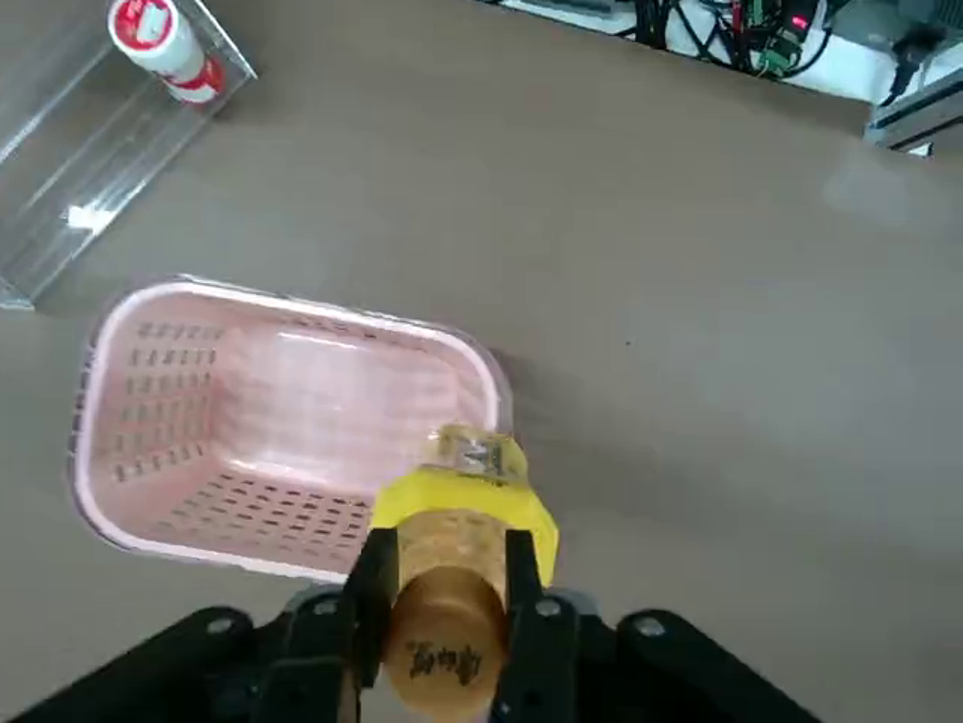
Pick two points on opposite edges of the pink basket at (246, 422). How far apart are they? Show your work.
Physical span: about 19.7 cm
Edges: (263, 571), (315, 303)
Span in pixels = sqrt((315 - 263)^2 + (571 - 303)^2) = 273 px
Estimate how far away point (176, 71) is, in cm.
47.1
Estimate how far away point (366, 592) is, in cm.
11.7
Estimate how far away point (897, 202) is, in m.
0.615
